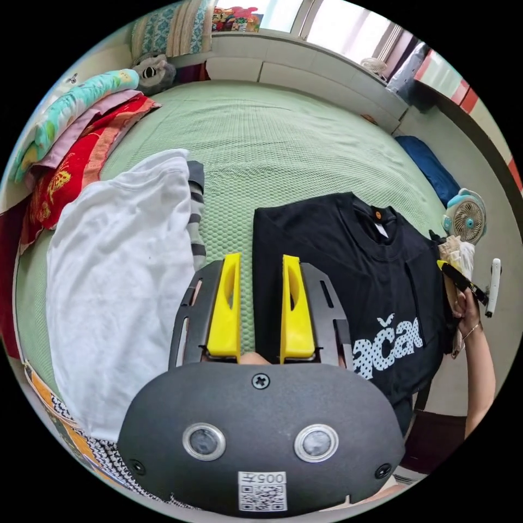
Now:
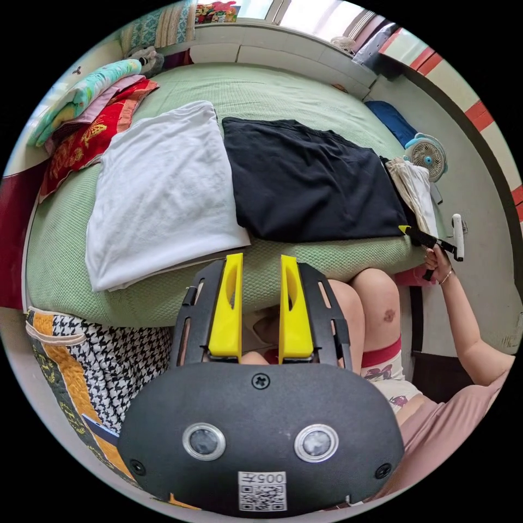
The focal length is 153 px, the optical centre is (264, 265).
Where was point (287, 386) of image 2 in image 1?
on the gripper
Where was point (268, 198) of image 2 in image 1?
hidden
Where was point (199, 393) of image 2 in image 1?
on the gripper
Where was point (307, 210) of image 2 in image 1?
hidden
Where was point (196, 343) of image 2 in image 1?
on the gripper
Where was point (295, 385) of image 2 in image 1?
on the gripper
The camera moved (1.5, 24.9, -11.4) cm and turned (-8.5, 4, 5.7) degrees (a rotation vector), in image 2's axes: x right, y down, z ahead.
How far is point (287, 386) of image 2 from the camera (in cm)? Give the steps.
In image 1: it moves with the camera, so can't triangulate
Estimated depth ≈ 4.5 cm
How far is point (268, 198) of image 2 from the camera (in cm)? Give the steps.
In image 1: hidden, so can't triangulate
Estimated depth ≈ 29.9 cm
